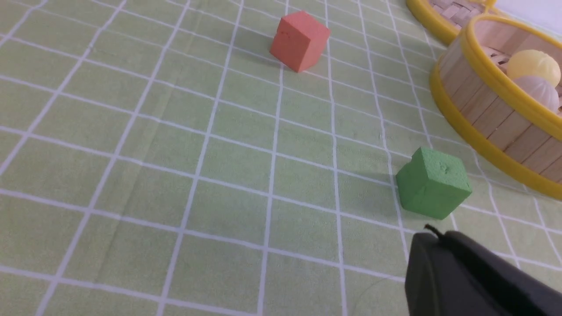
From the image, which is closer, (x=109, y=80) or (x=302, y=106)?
(x=109, y=80)

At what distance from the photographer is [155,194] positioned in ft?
0.732

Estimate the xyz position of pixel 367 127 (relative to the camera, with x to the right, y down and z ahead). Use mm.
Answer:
(72, -30, 337)

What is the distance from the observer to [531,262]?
11.64 inches

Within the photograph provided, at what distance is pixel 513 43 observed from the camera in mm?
489

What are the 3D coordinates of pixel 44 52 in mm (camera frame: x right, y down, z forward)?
(-159, -74, 265)

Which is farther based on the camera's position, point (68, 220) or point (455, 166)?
point (455, 166)

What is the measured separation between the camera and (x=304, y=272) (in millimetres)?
223

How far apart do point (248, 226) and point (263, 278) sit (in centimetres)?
3.2

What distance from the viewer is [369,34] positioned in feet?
1.515

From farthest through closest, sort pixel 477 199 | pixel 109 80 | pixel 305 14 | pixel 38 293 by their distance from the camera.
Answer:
pixel 305 14, pixel 477 199, pixel 109 80, pixel 38 293

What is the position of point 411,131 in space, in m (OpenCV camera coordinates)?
(0.115, -0.028, 0.356)

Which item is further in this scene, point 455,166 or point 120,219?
point 455,166

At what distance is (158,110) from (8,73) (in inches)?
3.53

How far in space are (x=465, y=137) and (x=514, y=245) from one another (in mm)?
115

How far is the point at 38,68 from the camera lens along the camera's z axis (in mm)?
254

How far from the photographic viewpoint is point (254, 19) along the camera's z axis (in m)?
0.392

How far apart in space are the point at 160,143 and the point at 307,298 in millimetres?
129

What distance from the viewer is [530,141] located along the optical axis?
34.4 cm

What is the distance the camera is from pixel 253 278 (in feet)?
0.690

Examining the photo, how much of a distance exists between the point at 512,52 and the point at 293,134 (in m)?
0.364

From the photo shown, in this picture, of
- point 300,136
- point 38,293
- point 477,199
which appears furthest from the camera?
point 477,199

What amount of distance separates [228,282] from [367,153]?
16.1cm
